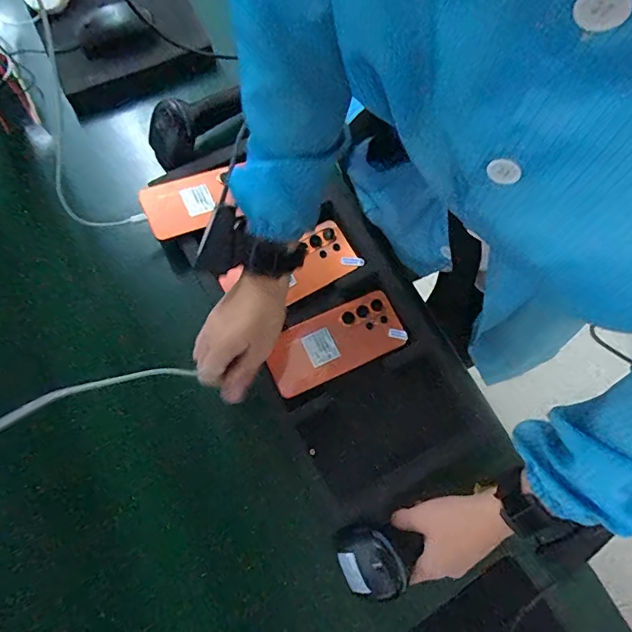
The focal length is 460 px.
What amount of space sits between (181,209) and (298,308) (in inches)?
7.62

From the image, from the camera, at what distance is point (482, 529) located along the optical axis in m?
0.424

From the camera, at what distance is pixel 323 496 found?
0.524m

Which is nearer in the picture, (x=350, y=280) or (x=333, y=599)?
(x=333, y=599)

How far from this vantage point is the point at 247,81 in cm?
37.5

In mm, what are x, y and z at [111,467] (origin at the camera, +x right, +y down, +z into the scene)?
(-206, 153, 465)

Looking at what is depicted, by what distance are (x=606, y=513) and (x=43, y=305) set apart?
59.4cm

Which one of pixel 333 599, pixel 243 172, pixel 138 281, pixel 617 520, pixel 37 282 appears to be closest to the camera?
pixel 617 520

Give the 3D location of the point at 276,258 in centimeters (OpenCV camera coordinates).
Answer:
(-3.8, -5.4, 43.8)

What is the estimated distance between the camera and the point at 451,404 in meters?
0.551

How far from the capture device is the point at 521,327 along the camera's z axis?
1.727 ft

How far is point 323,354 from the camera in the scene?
55.8 centimetres

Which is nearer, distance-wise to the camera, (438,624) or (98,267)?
(438,624)

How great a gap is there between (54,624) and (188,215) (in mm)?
443

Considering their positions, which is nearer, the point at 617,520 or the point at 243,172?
the point at 617,520

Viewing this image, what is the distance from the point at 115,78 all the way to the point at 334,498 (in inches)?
24.53

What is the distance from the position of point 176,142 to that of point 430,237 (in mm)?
353

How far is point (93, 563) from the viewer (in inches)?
17.49

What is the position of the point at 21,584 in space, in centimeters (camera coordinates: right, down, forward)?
(-26.2, 23.9, 41.1)

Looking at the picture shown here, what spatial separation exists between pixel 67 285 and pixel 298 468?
0.353 meters

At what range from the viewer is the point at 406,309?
57.0 cm

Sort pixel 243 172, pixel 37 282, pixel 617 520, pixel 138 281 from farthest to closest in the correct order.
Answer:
pixel 138 281, pixel 37 282, pixel 243 172, pixel 617 520

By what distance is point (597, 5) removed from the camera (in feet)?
0.587
